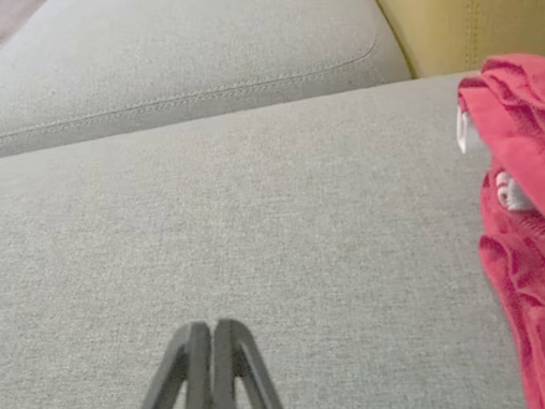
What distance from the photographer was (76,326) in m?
0.272

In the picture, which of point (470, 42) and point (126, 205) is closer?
point (126, 205)

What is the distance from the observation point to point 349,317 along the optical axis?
25.2 cm

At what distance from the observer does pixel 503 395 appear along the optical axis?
0.213m

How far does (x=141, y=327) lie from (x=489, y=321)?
0.144m

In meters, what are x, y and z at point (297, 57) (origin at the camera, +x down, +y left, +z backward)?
(-0.146, -0.023, -0.649)

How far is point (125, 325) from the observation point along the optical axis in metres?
0.268

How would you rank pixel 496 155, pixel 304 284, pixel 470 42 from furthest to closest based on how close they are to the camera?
pixel 470 42 > pixel 304 284 > pixel 496 155

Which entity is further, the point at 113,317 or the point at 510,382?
the point at 113,317

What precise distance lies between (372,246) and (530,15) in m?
0.359

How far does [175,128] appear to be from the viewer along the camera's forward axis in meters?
0.484

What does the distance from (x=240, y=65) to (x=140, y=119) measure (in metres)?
0.118

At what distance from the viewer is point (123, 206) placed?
1.182ft

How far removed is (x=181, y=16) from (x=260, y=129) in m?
0.383

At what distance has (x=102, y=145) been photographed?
0.470 meters

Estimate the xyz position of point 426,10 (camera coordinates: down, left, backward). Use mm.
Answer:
(-184, -146, -639)

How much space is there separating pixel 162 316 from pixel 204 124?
232mm

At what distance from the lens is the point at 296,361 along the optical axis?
0.237 meters

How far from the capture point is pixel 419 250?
281 mm

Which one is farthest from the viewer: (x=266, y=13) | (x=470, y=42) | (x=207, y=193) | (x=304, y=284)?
(x=266, y=13)

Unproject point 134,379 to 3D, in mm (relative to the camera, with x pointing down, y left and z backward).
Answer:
(72, 57, -242)

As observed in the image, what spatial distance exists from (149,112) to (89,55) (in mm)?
132

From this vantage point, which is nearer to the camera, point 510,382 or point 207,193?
point 510,382
